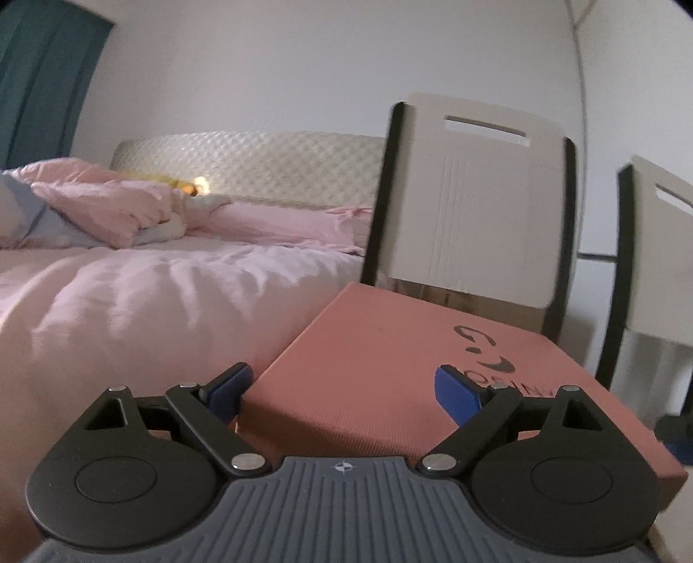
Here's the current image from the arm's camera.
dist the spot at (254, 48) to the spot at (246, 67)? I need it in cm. 14.4 centimetres or so.
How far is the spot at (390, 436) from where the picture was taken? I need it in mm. Approximately 113 millimetres.
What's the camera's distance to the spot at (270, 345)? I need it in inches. I'd estimate 10.1 inches.
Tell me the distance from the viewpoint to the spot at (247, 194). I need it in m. Its depth is about 1.356 metres.
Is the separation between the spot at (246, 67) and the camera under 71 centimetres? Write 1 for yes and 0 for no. 0
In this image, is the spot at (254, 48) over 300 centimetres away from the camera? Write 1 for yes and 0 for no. 0
